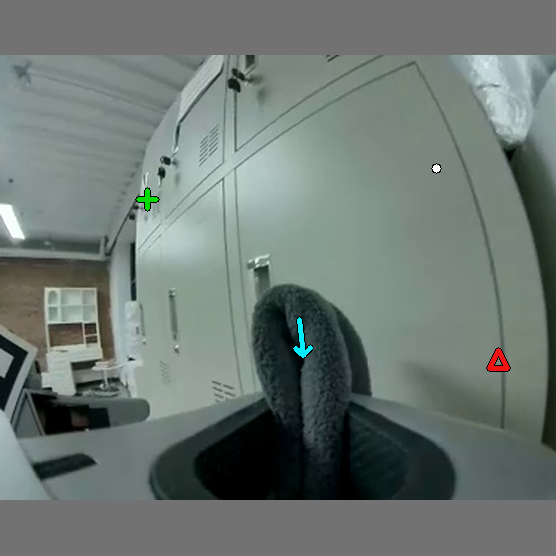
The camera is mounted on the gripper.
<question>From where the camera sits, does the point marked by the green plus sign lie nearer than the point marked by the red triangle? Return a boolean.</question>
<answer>False</answer>
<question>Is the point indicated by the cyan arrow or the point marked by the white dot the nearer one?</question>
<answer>point indicated by the cyan arrow</answer>
